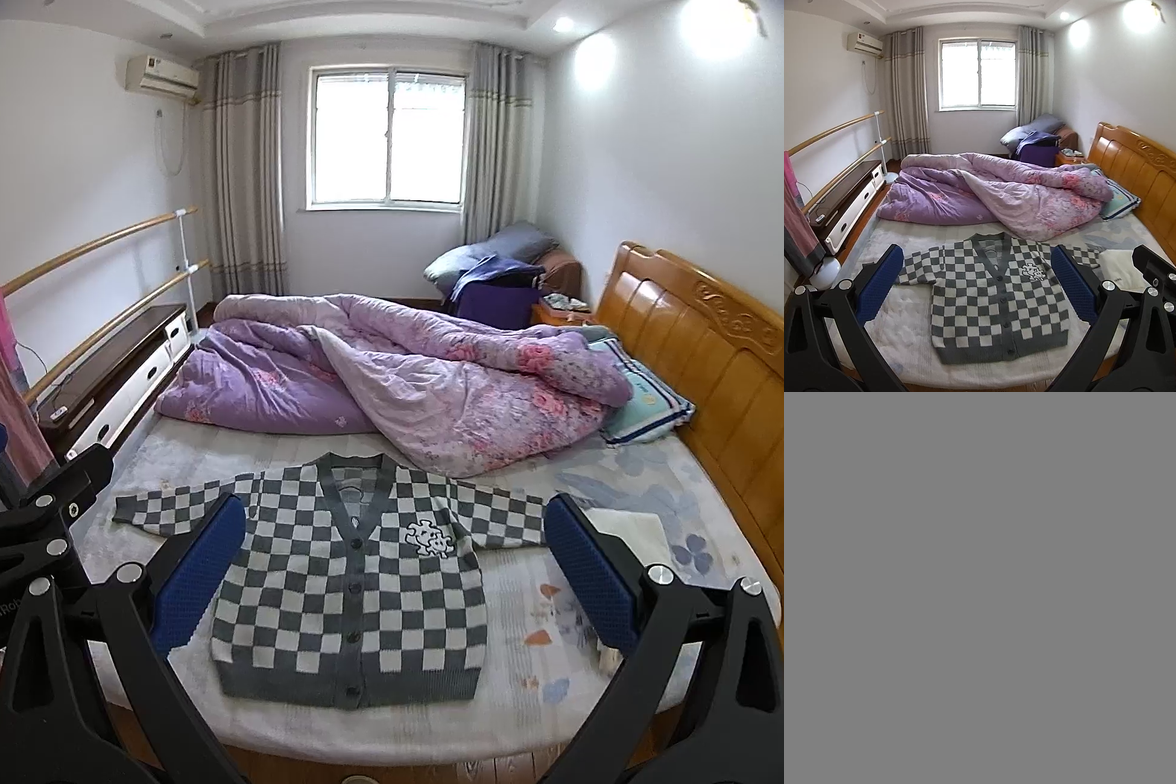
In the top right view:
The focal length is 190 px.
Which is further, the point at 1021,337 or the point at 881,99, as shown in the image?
the point at 881,99

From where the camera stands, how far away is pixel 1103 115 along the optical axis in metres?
1.648

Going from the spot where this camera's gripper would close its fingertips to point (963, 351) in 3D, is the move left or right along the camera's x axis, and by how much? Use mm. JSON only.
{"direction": "left", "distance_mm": 54}

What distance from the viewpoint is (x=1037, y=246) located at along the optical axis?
966mm

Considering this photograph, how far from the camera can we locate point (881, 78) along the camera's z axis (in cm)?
243.9

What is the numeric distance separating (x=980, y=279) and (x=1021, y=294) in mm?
198

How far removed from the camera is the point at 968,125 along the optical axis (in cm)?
314.2

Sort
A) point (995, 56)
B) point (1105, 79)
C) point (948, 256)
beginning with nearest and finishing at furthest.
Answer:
point (948, 256), point (1105, 79), point (995, 56)

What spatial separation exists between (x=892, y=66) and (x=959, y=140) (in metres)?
1.882

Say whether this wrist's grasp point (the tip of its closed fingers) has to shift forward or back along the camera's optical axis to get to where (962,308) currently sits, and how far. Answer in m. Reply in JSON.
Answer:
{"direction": "forward", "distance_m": 0.525}

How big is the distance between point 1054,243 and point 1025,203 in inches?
11.51

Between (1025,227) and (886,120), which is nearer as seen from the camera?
(1025,227)

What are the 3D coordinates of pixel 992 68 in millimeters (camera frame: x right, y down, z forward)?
(237, -2235, 2709)

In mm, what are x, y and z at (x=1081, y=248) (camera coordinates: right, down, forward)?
(591, 305, 933)

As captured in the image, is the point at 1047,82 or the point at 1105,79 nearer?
the point at 1105,79

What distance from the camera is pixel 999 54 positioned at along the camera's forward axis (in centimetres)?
256.7

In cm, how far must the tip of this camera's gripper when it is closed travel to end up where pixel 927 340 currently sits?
67.8

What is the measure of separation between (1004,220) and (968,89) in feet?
9.085

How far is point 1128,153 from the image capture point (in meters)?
1.232

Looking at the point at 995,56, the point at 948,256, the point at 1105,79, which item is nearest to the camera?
the point at 948,256

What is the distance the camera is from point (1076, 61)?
1882 millimetres

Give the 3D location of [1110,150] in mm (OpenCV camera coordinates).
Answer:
(1297, -442, 1460)

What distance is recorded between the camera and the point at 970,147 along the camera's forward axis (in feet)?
10.874

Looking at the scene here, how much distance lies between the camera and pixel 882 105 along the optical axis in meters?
2.708

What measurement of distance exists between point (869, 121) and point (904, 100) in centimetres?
70.5

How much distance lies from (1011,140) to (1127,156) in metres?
1.689

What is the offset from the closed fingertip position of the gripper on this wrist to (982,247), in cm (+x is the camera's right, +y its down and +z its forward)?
(1.9, 23.9, 83.2)
